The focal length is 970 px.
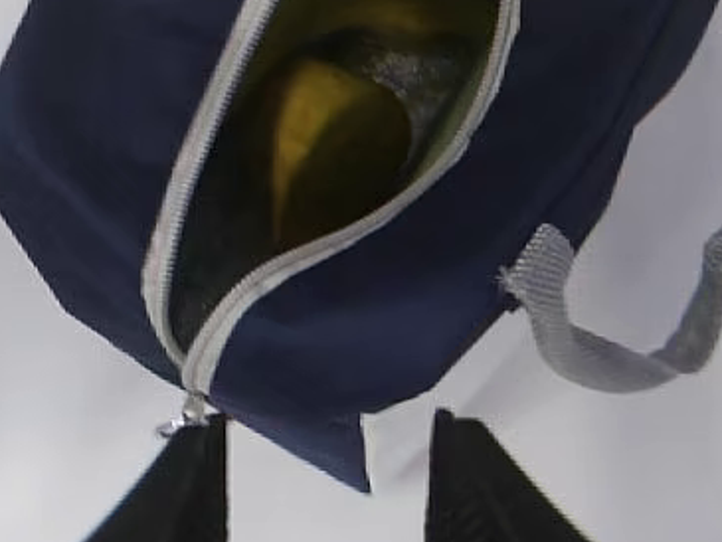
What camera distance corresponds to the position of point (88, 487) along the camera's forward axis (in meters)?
0.418

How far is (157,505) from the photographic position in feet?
0.307

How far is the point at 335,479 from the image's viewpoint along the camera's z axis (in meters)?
0.419

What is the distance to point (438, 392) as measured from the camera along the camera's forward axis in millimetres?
432

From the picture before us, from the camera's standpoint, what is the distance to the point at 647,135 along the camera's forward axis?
465 mm

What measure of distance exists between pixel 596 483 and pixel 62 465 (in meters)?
0.232

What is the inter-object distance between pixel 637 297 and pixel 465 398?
91 mm

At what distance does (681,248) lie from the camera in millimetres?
450

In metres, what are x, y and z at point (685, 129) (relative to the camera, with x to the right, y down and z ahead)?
(0.153, -0.067, 0.465)

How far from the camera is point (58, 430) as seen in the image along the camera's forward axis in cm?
42.4

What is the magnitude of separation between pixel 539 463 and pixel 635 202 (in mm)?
130

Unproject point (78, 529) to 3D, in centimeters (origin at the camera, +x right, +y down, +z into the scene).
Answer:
(-12.1, 11.1, 41.4)

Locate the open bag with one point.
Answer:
(91, 101)

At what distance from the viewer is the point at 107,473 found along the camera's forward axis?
1.377 feet

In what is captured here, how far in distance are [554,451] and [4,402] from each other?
24.3 cm
